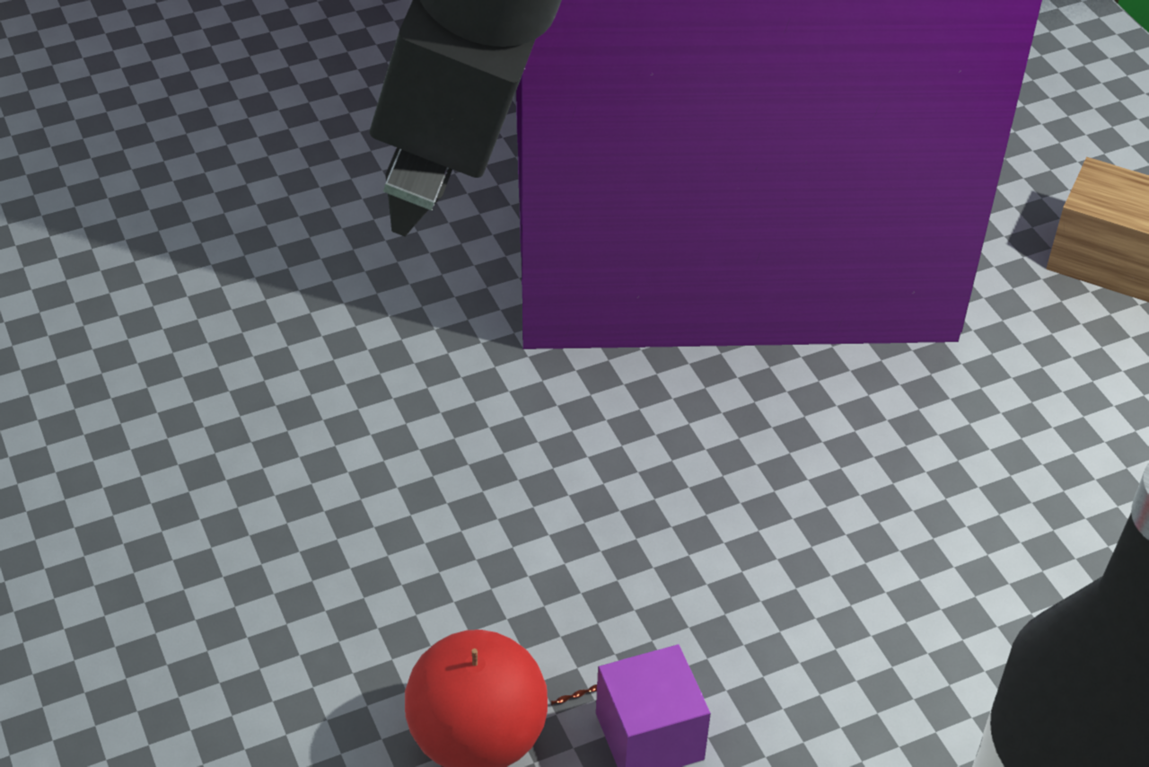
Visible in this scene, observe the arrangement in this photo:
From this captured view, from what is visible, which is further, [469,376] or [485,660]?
[469,376]

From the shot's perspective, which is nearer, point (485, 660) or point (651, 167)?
point (485, 660)

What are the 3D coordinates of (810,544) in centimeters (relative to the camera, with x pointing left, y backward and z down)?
(-12.3, -98.3, 8.4)

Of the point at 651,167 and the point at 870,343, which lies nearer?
the point at 651,167

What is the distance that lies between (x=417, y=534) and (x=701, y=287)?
21.1 cm

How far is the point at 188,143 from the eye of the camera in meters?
1.192

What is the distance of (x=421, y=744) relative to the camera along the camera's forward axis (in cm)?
86.2

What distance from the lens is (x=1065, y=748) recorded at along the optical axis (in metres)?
0.683

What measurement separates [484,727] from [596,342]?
0.294 m

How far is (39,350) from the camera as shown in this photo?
1.067m

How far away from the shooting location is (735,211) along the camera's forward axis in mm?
1004

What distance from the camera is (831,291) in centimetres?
105.1

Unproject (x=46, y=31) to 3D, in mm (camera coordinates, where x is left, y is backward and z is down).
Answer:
(355, -1268, -236)

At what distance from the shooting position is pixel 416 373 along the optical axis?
3.480 ft

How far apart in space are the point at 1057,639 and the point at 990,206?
0.380m

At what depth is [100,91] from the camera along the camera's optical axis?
4.023 feet

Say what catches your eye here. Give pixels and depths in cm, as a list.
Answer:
- cube [653,710]: 86.4 cm

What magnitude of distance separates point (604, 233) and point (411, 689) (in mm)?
281
